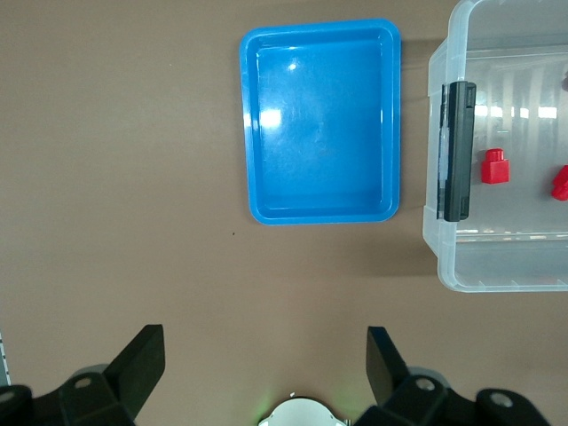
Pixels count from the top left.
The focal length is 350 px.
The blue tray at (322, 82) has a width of 26 cm.
